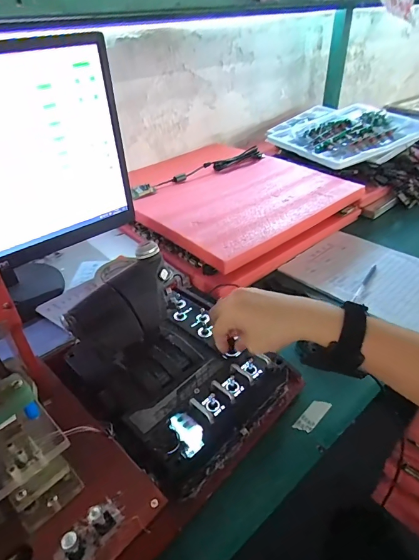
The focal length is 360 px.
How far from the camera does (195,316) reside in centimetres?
50.8

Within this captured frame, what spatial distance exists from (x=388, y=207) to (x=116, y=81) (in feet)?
2.263

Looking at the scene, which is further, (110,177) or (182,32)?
(182,32)

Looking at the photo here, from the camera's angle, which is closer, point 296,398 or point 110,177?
point 296,398

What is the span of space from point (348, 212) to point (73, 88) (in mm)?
580

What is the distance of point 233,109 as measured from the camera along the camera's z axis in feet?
3.463

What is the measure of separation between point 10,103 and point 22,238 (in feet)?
0.662

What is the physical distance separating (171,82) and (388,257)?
2.143ft

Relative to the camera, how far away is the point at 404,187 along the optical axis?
33.27 inches

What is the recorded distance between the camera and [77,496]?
312 millimetres

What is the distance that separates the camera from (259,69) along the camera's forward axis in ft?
3.417

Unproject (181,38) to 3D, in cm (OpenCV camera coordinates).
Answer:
(-6.6, -57.4, 86.0)

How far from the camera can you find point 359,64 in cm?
128.8

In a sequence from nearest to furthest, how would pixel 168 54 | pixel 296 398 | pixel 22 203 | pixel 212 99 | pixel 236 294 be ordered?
pixel 236 294
pixel 296 398
pixel 22 203
pixel 168 54
pixel 212 99

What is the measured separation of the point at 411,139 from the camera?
906 mm

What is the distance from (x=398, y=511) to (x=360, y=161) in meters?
0.723

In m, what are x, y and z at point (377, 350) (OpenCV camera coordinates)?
(0.161, 0.067, 0.346)

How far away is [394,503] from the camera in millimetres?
571

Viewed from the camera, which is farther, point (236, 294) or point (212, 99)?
point (212, 99)

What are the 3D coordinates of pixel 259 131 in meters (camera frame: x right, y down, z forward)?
(0.159, -0.466, 1.137)

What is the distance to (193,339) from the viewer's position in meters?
0.468

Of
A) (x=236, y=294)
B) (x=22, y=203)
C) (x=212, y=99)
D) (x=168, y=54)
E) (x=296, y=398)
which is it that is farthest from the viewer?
(x=212, y=99)

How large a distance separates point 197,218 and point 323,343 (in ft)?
1.331
